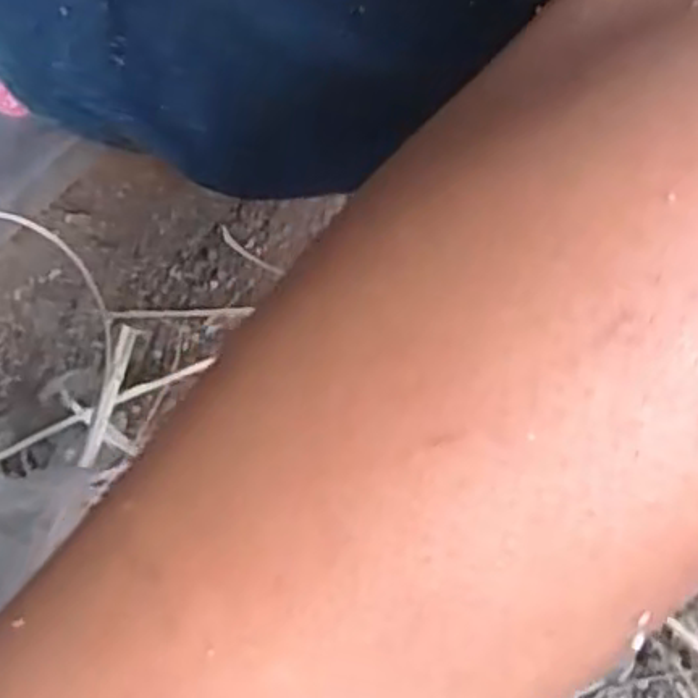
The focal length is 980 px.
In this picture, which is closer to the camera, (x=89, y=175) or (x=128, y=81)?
(x=128, y=81)

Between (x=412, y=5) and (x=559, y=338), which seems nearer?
(x=559, y=338)

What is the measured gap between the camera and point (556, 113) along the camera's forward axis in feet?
0.363

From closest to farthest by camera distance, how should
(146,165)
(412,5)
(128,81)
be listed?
(412,5)
(128,81)
(146,165)

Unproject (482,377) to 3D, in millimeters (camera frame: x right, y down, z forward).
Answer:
(14, 3, 101)

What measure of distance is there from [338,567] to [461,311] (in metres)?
0.031

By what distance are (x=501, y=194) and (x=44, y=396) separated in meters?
0.269

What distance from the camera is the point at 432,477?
103mm

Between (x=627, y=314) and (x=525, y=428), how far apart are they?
0.60 inches

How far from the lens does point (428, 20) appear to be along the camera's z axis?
0.840ft

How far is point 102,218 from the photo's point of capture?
385 millimetres

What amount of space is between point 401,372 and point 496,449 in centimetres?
1.3

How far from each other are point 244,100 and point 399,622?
236 millimetres

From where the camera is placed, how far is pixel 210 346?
353 mm

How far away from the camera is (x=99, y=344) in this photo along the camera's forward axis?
35.8 centimetres

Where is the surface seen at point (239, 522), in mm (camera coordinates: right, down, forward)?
(-12, 20, 112)

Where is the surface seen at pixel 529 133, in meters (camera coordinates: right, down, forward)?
(0.020, -0.024, 0.110)

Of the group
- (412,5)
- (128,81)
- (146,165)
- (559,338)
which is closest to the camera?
(559,338)

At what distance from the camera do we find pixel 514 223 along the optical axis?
105mm

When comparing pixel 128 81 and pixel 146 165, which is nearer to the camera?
pixel 128 81

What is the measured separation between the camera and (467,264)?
10.6 centimetres

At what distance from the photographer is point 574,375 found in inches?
3.85

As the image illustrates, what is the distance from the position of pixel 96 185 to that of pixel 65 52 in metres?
0.089
